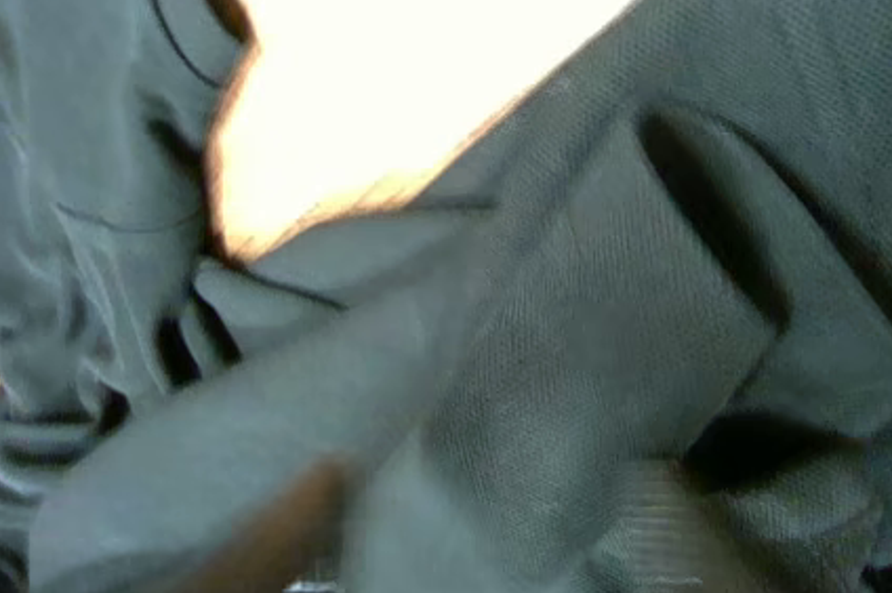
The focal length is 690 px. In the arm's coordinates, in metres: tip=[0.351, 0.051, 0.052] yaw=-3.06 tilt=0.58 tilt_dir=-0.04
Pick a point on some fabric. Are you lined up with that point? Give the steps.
Fabric: at (672, 287)
Spot straight below the gripper: (574, 407)
Error right in the image: about 0.012 m
Error up in the image: about 0.022 m
Image right, in the arm's axes = (cos(yaw), sin(yaw)) = (cos(-3.06), sin(-3.06)) = (-0.997, -0.082)
Image up, in the arm's axes = (-sin(yaw), cos(yaw)) = (0.082, -0.997)
Move = error right * image right + error up * image up = 0.012 * (-0.997, -0.082) + 0.022 * (0.082, -0.997) = (-0.010, -0.023) m
New position = tip + move = (0.351, 0.051) + (-0.010, -0.023) = (0.341, 0.028) m
Distance to move = sqrt((-0.010)^2 + (-0.023)^2) = 0.025 m
Lined up (within 0.02 m)? 0.025 >= 0.02, so no
